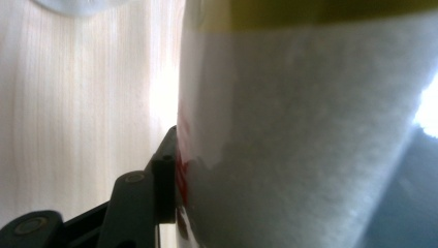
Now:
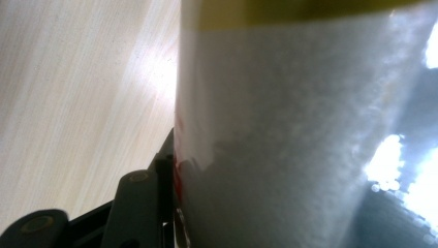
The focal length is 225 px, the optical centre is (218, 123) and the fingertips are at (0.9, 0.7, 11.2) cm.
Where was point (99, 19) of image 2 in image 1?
[113, 73]
